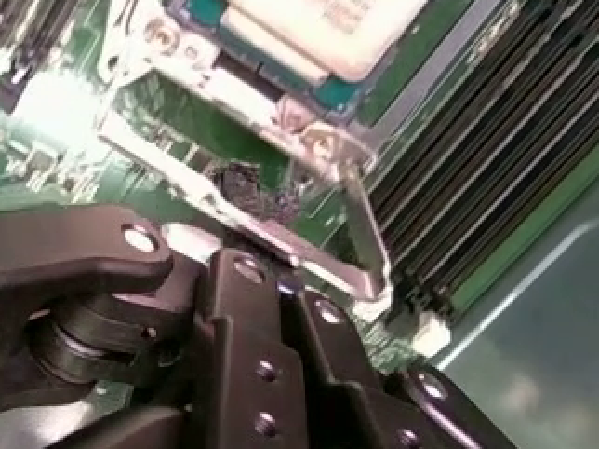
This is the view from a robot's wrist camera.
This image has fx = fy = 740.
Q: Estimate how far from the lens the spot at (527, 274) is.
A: 21.0 cm
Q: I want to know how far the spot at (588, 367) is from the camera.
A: 17.7 cm
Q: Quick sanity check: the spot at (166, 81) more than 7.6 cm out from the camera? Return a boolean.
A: True
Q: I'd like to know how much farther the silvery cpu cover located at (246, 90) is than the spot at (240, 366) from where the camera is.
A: 8.9 cm
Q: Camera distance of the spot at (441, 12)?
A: 18.0 cm
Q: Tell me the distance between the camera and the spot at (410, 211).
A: 20.2 cm
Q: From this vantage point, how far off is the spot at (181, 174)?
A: 18.1 cm
